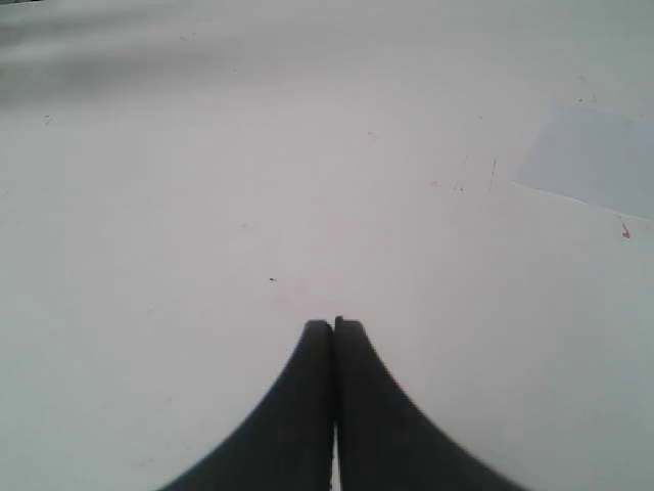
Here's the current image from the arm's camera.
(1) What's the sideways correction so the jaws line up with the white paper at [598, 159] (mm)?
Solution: 187 millimetres right
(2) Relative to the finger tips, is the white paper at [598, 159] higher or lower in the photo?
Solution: higher
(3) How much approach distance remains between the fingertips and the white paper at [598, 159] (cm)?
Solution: about 24.3 centimetres
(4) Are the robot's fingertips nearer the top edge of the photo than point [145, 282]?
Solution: no
